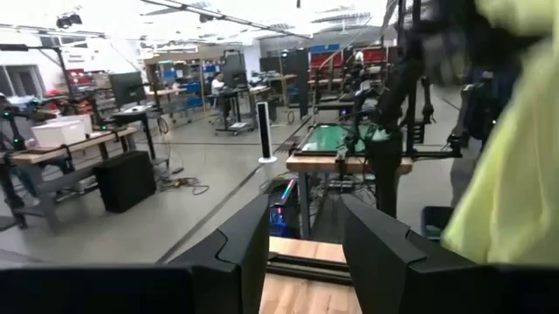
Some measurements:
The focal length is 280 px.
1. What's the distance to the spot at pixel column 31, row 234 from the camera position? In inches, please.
roughly 118.2 inches
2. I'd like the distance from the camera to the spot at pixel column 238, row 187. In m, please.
roughly 3.748 meters
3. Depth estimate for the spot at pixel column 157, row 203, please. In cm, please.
roughly 348.1 centimeters
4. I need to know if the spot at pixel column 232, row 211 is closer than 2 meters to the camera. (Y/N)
N
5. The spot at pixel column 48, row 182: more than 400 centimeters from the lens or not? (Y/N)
N
